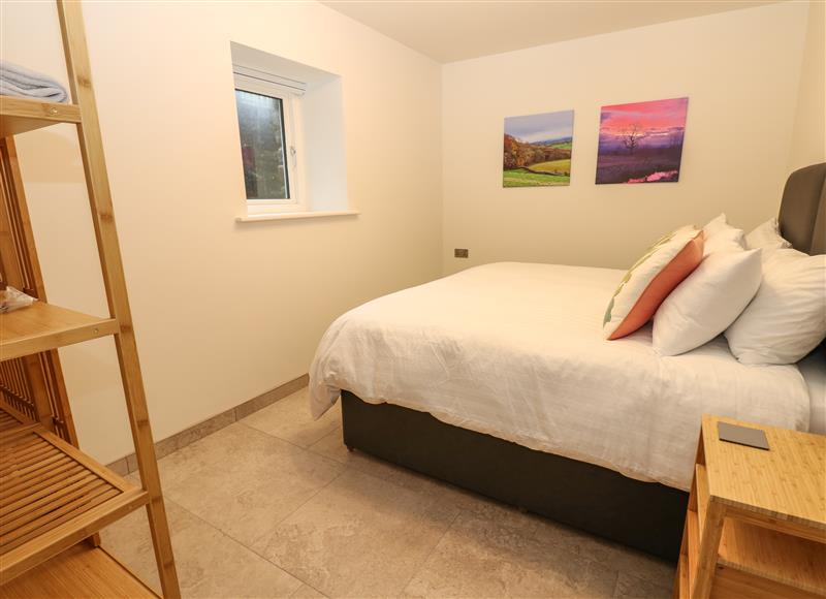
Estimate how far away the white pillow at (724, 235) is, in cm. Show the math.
Endpoints: (704, 235), (744, 235)
Actual size ≈ 15.1 cm
Size in the image = 744 - 704 = 40 px
Focal length ≈ 440 px
Depth = focal length · actual size / size in the image = 440 · 15.1 / 40 = 166.1 cm
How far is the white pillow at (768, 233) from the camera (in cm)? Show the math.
Endpoints: (746, 244), (791, 244)
Actual size ≈ 21.0 cm
Size in the image = 791 - 746 = 45 px
Depth = focal length · actual size / size in the image = 440 · 21.0 / 45 = 205.3 cm
